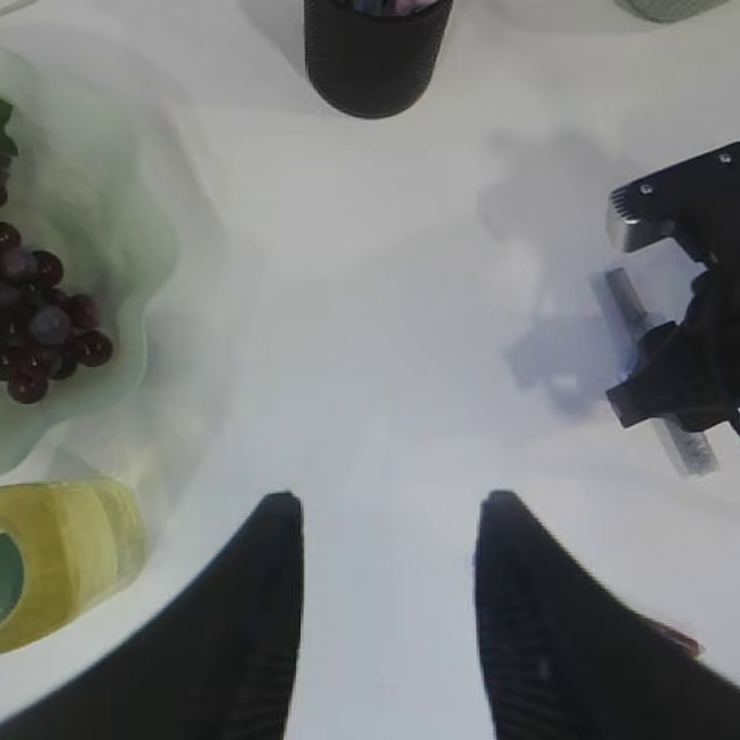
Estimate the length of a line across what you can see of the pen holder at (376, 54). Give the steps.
True size ≈ 7.8 cm
Edges: (304, 60), (437, 60)
Size in pixels = 437 − 304 = 133 px
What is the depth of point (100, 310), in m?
0.416
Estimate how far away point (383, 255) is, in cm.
45.4
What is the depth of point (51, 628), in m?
0.287
